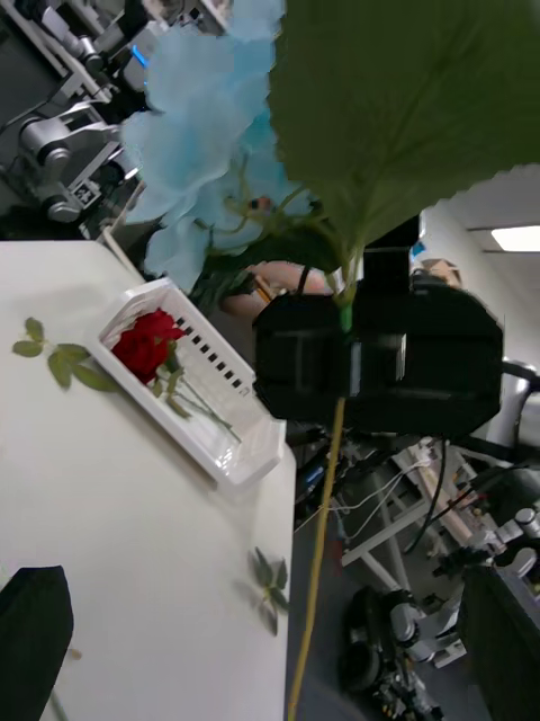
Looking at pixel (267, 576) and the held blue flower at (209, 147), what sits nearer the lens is the held blue flower at (209, 147).
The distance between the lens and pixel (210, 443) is 80.7 cm.
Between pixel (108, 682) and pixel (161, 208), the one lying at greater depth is pixel (108, 682).
